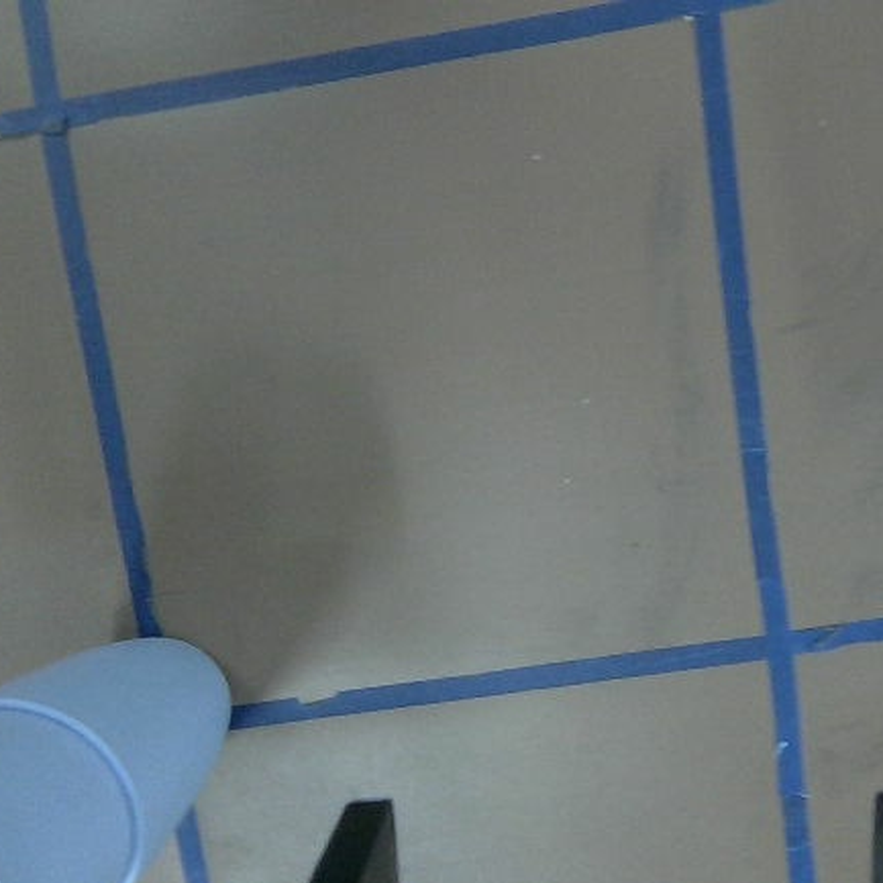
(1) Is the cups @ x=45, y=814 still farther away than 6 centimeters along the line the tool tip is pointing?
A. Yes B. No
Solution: A
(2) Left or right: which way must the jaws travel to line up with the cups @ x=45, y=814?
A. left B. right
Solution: A
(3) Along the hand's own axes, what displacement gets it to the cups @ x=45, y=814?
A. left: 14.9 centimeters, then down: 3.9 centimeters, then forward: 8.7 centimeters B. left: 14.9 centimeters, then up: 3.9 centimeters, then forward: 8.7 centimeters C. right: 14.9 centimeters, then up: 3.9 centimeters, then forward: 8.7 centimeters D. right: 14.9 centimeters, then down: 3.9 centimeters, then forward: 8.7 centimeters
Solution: A
